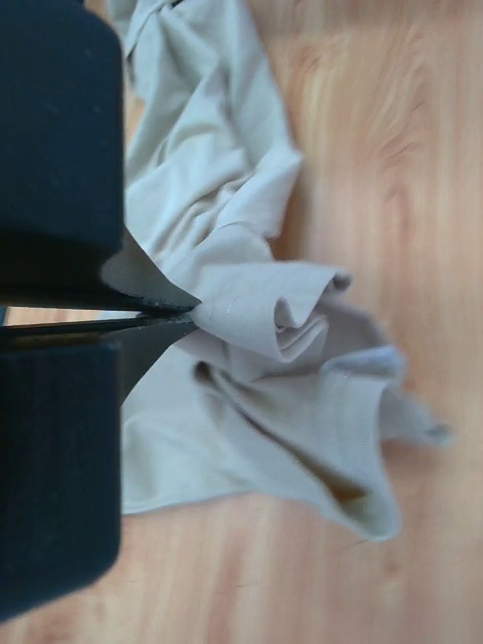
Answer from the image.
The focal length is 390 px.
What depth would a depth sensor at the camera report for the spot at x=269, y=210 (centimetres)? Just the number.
31.2
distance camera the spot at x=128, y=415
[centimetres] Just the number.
31.5
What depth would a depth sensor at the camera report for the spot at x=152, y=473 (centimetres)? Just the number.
30.7
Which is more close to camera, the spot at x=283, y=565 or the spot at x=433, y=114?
spot at x=283, y=565
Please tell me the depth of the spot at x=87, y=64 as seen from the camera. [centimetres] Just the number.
3.2
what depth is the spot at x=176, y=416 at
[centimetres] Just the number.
30.3
